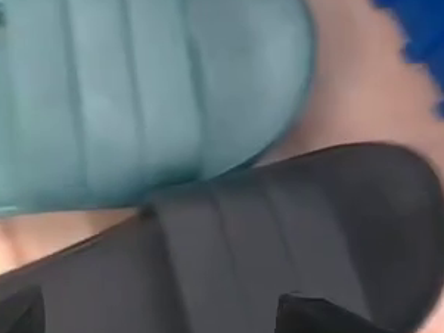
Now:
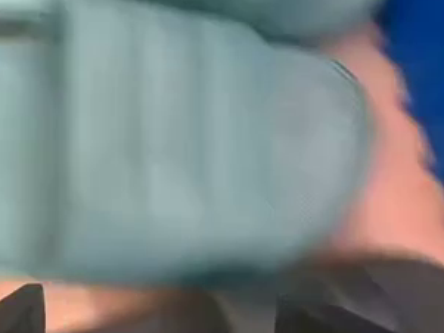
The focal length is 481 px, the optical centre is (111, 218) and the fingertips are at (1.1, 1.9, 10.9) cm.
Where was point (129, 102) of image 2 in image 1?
[61, 57]
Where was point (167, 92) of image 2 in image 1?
[94, 41]
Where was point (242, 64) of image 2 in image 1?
[163, 1]
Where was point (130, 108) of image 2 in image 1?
[63, 62]
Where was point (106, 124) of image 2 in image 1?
[45, 78]
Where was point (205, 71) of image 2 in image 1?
[127, 16]
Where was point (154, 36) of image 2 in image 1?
out of view
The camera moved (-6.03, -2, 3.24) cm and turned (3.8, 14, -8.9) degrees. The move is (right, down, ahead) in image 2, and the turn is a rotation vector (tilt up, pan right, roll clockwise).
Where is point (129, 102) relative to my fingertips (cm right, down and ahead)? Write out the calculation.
In image 1: (61, 57)
Lens distortion: small
With the camera's turn undone = (61, 57) rotated by (-3.8, -14, 8.9) degrees = (-36, 69)
Shift in x = -36 − 129 = -165 px
Pixels from centre = -36 − 111 = -147 px
Depth = (focal length × move right − pixels from centre × move ahead) / shift = (481 × (-6.03) − (-147) × 3.24) / (-165) = (-2900.43 − (-476.28)) / (-165) = -2424.15 / (-165) = 14.7 cm
Right of the camera = (x − centre x) × depth / focal length = (129 − 111) × 14.7 / 481 = 0.6 cm
Down from the camera = (y − centre y) × depth / focal length = (102 − 218) × 14.7 / 481 = -3.5 cm
Offset = (right, down, depth) − fingertips = (0.6, -3.5, 14.7) − (1.1, 1.9, 10.9) = (-0.5, -5.4, 3.8) cm
Is that point where the fingertips would close? no
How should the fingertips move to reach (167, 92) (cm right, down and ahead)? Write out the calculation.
In image 1: (94, 41)
Lens distortion: small
With the camera's turn undone = (94, 41) rotated by (-3.8, -14, 8.9) degrees = (1, 62)
Shift in x = 1 − 167 = -166 px
Pixels from centre = 1 − 111 = -110 px
Depth = (focal length × move right − pixels from centre × move ahead) / shift = (481 × (-6.03) − (-110) × 3.24) / (-166) = (-2900.43 − (-356.4)) / (-166) = -2544.03 / (-166) = 15.3 cm
Right of the camera = (x − centre x) × depth / focal length = (167 − 111) × 15.3 / 481 = 1.8 cm
Down from the camera = (y − centre y) × depth / focal length = (92 − 218) × 15.3 / 481 = -4.0 cm
Offset = (right, down, depth) − fingertips = (1.8, -4.0, 15.3) − (1.1, 1.9, 10.9) = (0.7, -5.9, 4.4) cm
Is that point where the fingertips would close? no
